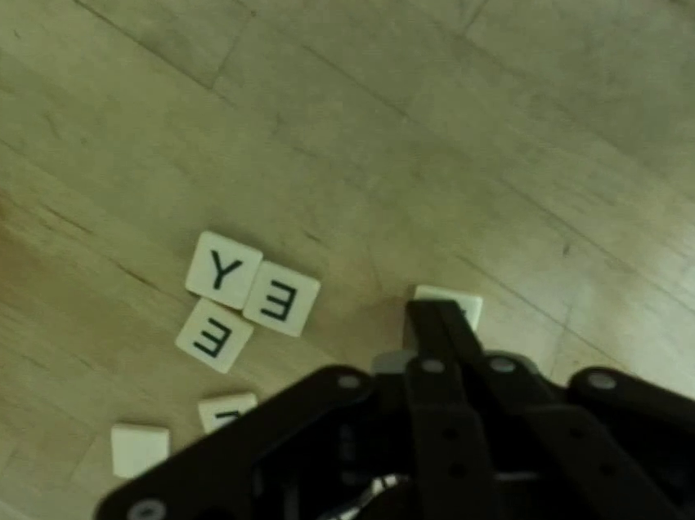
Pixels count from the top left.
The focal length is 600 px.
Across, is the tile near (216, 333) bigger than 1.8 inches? Nope
